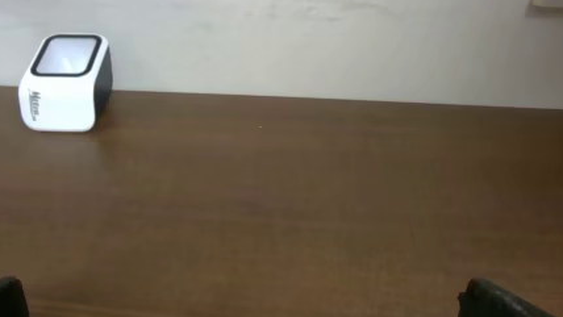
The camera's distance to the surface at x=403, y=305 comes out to 31.8 cm.
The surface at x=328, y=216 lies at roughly 39.9 cm from the camera.
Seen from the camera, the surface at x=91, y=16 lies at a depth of 55.9 cm.
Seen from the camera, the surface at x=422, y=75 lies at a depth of 61.5 cm.
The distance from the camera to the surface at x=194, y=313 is 29.4 cm.
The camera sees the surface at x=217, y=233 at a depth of 36.6 cm.
